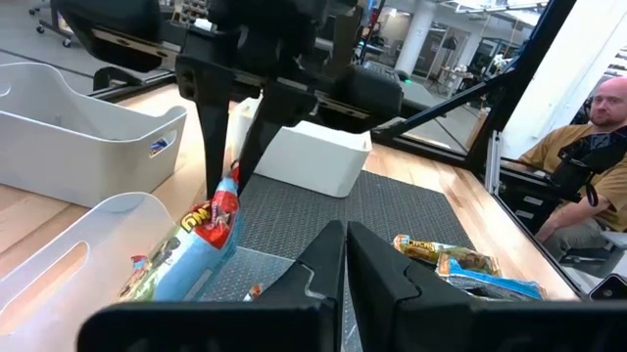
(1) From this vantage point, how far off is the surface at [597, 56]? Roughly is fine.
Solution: Roughly 3.0 metres
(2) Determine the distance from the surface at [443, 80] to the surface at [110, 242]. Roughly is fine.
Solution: Roughly 3.8 metres
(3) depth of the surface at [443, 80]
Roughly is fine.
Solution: Roughly 3.5 metres
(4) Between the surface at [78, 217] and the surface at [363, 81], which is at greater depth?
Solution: The surface at [78, 217]
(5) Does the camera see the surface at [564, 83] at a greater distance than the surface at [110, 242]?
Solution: Yep
